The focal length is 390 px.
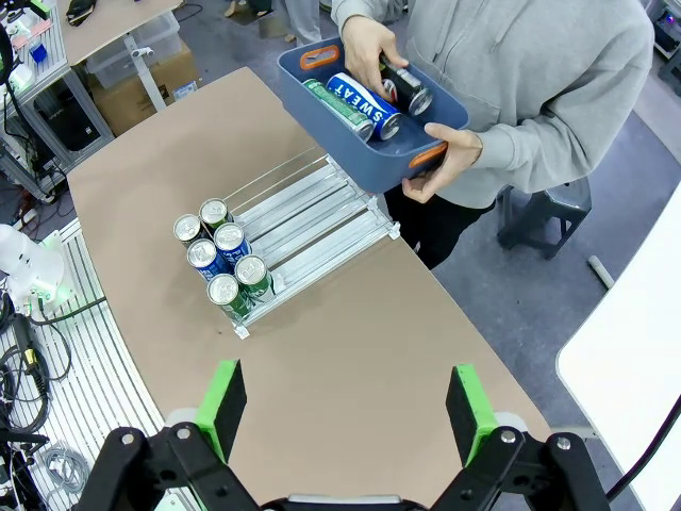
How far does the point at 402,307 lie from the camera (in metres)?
0.729

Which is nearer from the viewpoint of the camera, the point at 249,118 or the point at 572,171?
the point at 572,171

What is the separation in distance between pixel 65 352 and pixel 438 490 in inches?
36.79

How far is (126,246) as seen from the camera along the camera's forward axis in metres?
0.766

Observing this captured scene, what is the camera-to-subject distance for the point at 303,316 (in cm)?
71.9

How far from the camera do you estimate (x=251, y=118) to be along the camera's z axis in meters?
0.892

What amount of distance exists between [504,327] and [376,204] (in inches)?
45.80

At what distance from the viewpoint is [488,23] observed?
0.462 meters

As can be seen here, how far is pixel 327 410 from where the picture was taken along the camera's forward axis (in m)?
0.659

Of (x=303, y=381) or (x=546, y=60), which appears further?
(x=303, y=381)

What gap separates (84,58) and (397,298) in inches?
61.80

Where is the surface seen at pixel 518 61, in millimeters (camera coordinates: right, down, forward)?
(265, -301, 466)

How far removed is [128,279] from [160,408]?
284 mm

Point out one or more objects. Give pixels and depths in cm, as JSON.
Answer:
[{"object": "dark can", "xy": [404, 89], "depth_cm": 54.8}, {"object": "blue-and-white can", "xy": [356, 98], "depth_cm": 55.9}, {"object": "green can", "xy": [338, 112], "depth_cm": 50.3}]

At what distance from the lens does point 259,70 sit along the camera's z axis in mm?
2116

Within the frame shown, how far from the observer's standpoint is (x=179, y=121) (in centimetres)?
89.1

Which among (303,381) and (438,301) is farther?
(438,301)

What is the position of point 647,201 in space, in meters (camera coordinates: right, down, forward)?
(2.033, -0.417, 1.914)
